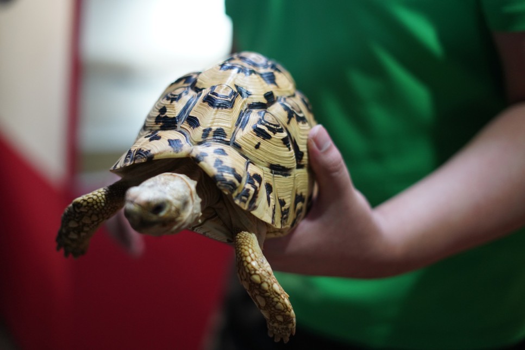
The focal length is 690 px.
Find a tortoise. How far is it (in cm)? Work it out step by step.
Pixel: (214, 172)
Endpoints: (75, 256), (297, 91)
Size in pixels = sqrt((297 - 75)^2 + (256 - 91)^2) = 277 px
True size: about 22.0 cm
Distance from the camera = focal length * true size / size in pixels = 690 * 22.0 / 277 = 54.8 cm
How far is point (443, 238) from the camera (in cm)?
61.7
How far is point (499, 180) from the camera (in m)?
0.603
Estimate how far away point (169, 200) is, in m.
0.484
